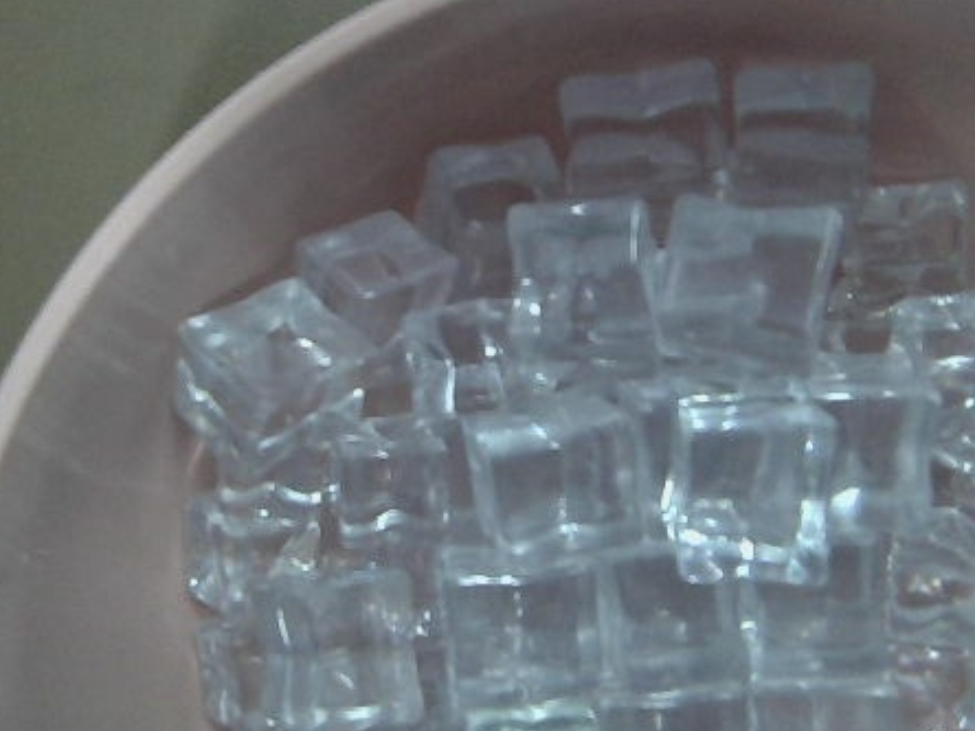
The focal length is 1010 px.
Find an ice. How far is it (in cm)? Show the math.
Location: (372, 268)
Opposite edges: (326, 232), (425, 308)
Apparent size = sqrt((425 - 326)^2 + (308 - 232)^2) = 125 px
Real size ≈ 2.1 cm
Depth = focal length * real size / apparent size = 1010 * 2.1 / 125 = 17.0 cm
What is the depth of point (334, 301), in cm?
17.0
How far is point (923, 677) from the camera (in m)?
0.174
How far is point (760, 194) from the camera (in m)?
0.159
